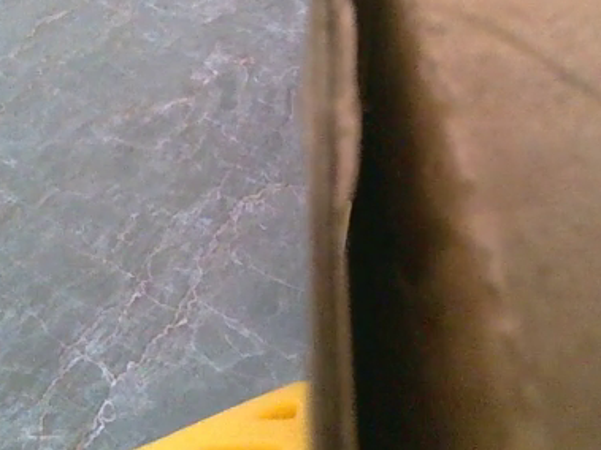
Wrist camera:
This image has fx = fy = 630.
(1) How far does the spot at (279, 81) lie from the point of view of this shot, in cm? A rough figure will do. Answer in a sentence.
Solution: In camera coordinates, the spot at (279, 81) has a depth of 30 centimetres.
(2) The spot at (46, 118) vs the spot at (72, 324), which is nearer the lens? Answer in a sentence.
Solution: In this photo, of the spot at (46, 118) and the spot at (72, 324), the one closer to the camera is the spot at (72, 324).
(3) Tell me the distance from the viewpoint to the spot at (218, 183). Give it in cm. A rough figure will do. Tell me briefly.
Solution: The spot at (218, 183) is at a depth of 26 centimetres.
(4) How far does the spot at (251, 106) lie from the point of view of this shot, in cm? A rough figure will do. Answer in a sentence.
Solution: In this image, the depth of the spot at (251, 106) is roughly 29 centimetres.
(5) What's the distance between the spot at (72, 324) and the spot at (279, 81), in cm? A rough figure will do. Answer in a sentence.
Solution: Measured point to point, the spot at (72, 324) and the spot at (279, 81) are 15 centimetres apart.
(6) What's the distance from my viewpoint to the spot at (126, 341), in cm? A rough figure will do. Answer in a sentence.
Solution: The camera's distance to the spot at (126, 341) comes out to 22 centimetres.
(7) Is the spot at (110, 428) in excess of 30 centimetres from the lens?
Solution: no
